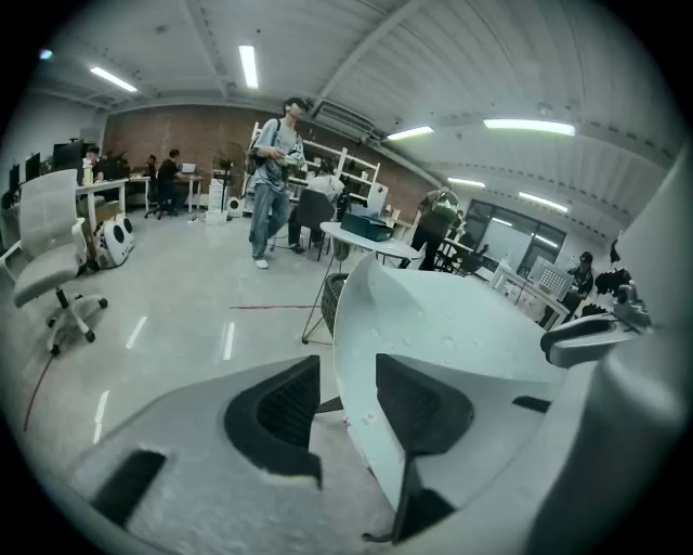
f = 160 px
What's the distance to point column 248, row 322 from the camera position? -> Roughly 0.92 metres.
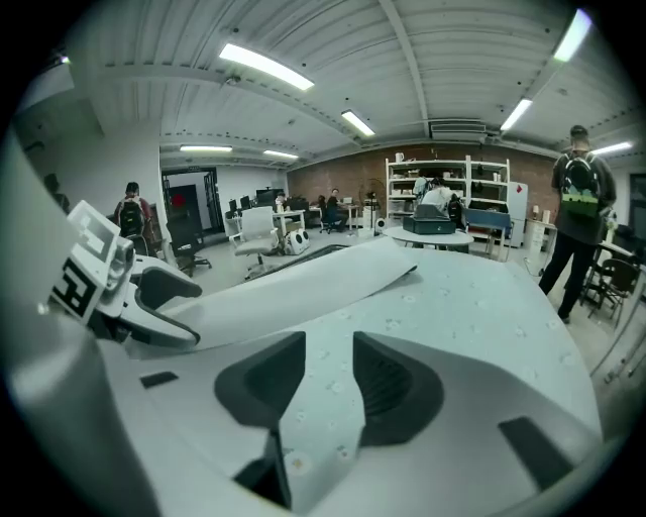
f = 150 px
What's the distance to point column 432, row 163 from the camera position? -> Roughly 2.87 metres.
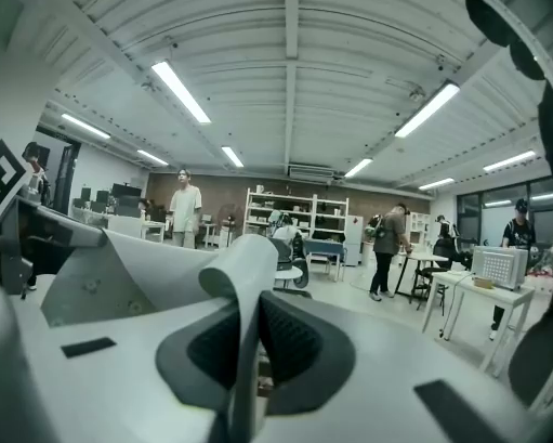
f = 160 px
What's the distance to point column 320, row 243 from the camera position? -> Roughly 3.23 metres.
